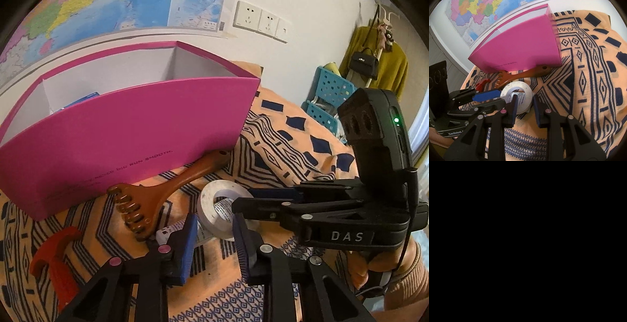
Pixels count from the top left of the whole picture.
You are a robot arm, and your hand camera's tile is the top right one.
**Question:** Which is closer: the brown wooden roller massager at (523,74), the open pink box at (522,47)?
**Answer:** the open pink box

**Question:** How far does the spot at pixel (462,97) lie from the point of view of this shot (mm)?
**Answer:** approx. 111 mm

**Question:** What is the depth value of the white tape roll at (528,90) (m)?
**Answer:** approx. 0.124 m

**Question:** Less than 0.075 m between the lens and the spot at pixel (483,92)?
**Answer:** no

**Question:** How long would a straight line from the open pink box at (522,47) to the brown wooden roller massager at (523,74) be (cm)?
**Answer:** approx. 6.2 cm

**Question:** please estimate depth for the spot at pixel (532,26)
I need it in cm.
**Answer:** approx. 8.8 cm

